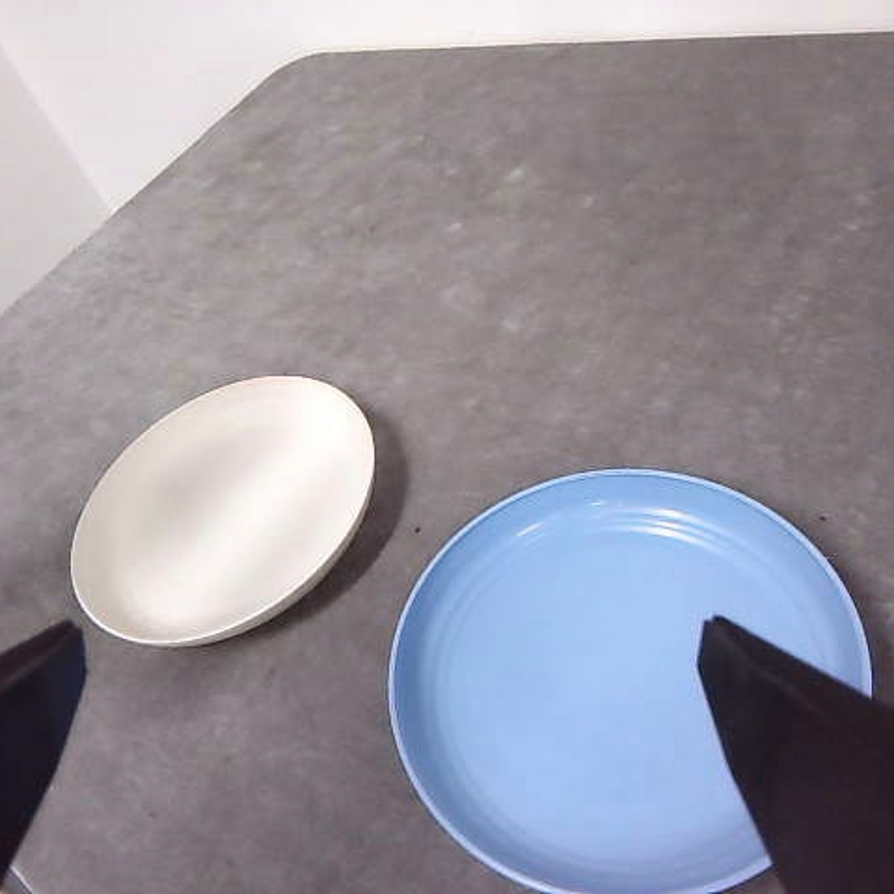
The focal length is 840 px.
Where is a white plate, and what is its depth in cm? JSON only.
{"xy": [224, 507], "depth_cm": 53.8}
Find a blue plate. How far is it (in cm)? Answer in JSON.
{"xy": [619, 671], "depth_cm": 37.8}
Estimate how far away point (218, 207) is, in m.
0.809
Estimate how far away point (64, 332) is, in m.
0.750
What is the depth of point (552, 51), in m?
0.788
